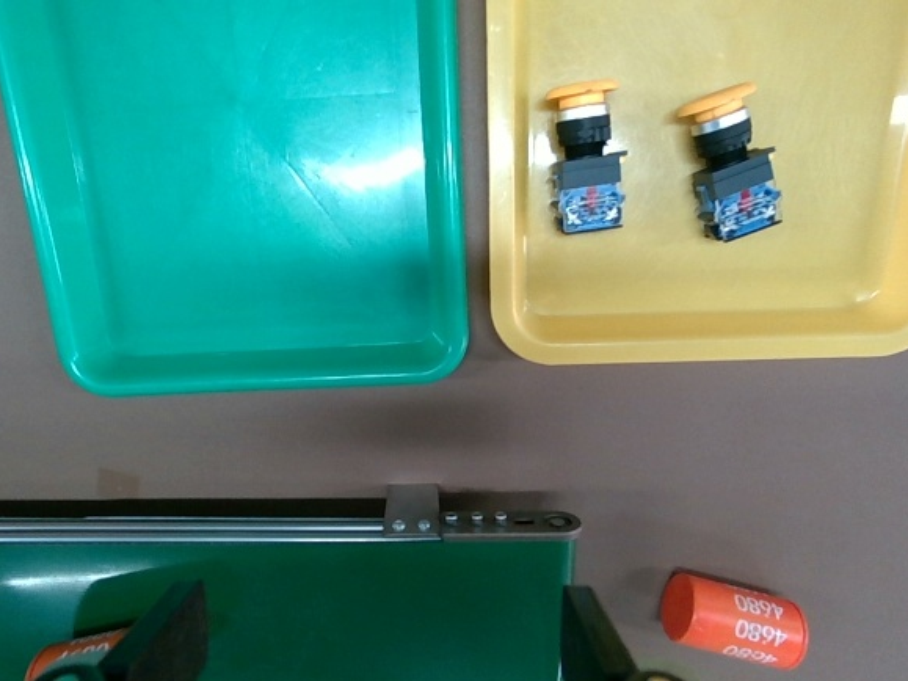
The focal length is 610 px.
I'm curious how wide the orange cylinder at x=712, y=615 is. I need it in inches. Probably around 1.8 inches.
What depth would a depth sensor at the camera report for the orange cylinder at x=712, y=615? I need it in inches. Looks like 15.6 inches.
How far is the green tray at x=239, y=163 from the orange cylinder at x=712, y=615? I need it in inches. Roughly 16.3 inches.
